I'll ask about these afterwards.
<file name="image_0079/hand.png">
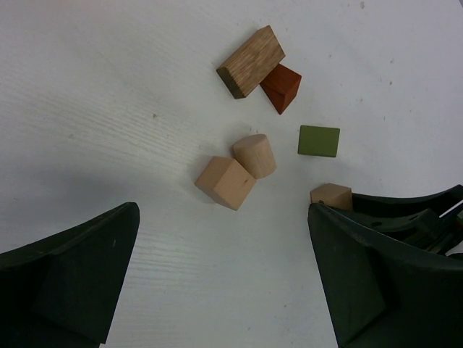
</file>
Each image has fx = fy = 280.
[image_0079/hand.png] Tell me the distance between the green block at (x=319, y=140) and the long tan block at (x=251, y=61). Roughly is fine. 11 centimetres
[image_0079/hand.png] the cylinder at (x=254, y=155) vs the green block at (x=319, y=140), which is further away The green block
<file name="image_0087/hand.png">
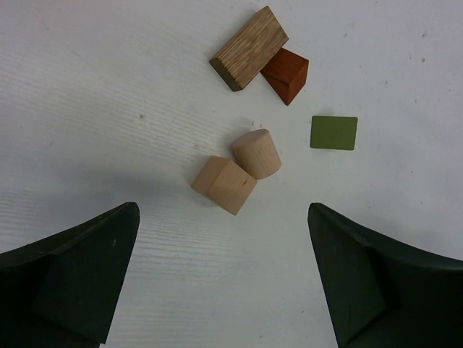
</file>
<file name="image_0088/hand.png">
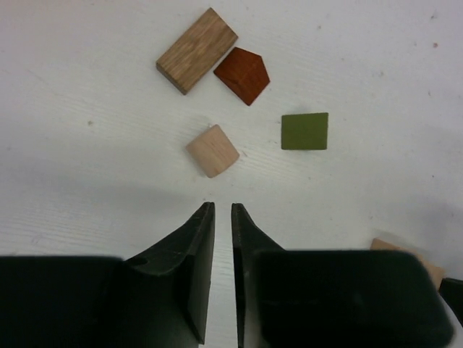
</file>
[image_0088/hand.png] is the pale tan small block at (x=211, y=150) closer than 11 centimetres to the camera No
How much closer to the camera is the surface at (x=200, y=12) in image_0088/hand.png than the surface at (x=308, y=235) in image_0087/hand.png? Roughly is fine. 5 centimetres
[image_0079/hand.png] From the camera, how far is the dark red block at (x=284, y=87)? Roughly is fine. 24 centimetres
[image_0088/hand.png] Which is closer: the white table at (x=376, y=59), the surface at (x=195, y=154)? The surface at (x=195, y=154)
